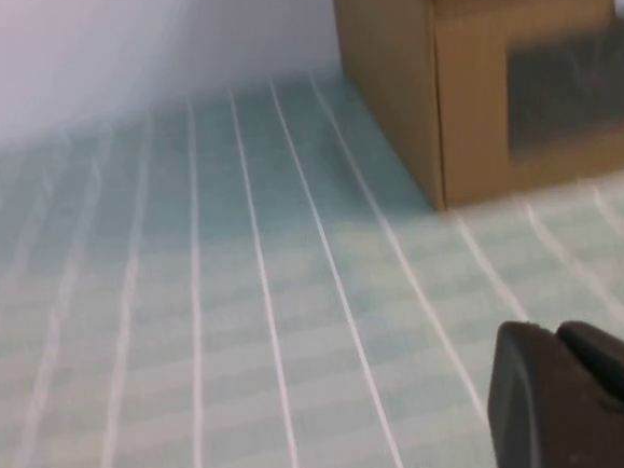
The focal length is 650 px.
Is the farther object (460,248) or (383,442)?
(460,248)

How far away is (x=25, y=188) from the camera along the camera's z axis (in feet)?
1.990

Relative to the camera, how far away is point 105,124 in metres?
0.696

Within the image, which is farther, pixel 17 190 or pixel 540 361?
pixel 17 190

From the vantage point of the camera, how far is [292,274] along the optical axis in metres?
0.418

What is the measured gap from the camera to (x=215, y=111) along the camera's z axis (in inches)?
27.23

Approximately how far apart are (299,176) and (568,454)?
0.466m

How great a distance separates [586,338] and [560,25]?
327 millimetres

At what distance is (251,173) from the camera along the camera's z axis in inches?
21.79

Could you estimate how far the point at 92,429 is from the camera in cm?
33.3

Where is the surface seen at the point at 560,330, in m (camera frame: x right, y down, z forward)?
(0.044, 0.017, 0.117)

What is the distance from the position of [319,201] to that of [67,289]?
0.621 feet

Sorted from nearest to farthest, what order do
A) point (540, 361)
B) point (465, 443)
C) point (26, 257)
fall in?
point (540, 361) < point (465, 443) < point (26, 257)

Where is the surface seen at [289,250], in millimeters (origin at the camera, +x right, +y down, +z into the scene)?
(-15, 11, 443)

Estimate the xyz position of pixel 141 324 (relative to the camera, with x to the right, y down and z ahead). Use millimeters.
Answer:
(-105, 55, 402)

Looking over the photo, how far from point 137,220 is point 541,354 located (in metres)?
0.452

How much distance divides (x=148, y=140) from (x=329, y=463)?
446 millimetres

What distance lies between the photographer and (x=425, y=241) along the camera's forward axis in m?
0.426

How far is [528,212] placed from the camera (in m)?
0.433

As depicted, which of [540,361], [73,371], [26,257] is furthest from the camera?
[26,257]

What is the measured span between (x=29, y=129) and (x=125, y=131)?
98 millimetres

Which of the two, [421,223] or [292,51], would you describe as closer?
[421,223]

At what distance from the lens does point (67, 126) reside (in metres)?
0.689
